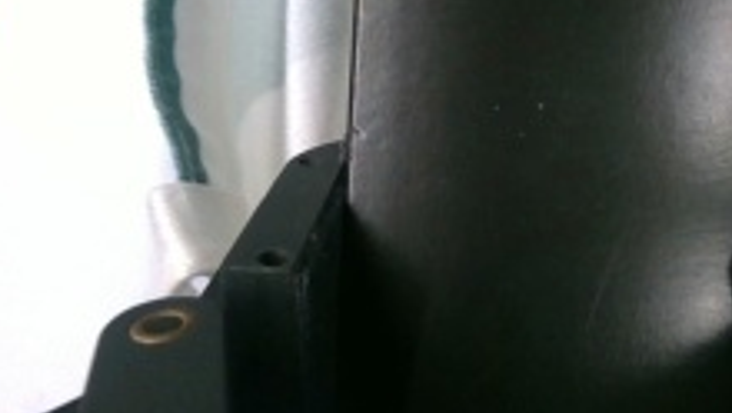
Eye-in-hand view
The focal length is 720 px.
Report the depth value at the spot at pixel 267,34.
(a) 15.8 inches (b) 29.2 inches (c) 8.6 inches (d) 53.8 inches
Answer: c
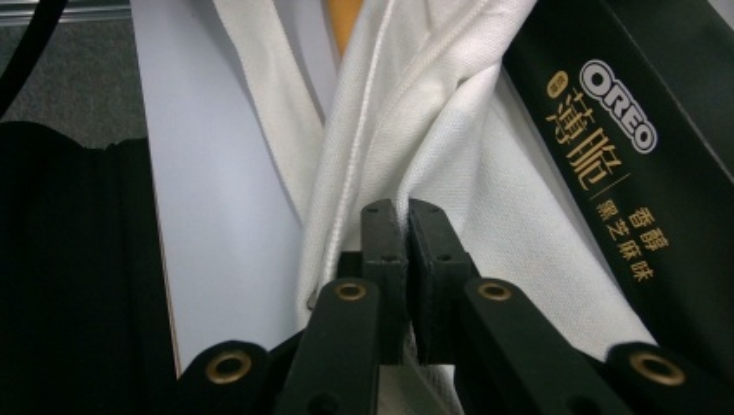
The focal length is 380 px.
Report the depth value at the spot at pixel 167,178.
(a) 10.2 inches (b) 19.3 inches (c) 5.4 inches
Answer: c
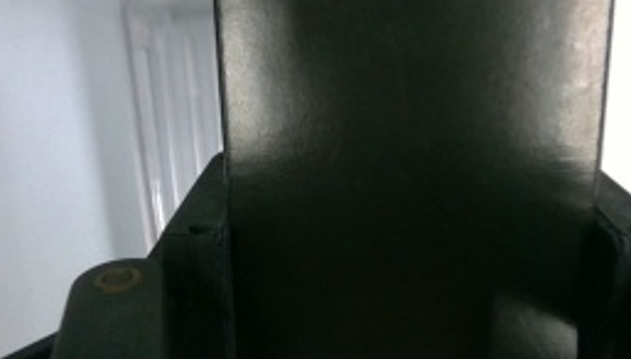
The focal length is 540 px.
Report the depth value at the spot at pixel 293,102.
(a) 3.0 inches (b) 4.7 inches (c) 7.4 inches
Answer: a
